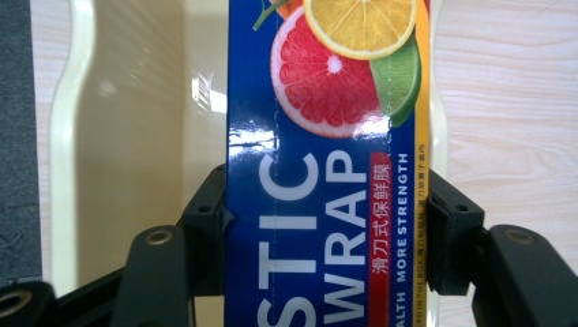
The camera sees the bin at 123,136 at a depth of 15.7 cm.
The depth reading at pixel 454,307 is 31.9 cm.
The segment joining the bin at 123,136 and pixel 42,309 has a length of 12.0 cm.
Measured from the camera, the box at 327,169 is 7.8 cm away.
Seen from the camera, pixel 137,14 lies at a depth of 16.9 cm.
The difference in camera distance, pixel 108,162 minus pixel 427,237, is 6.1 cm.
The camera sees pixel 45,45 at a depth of 24.8 cm.
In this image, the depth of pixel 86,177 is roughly 12.5 cm.
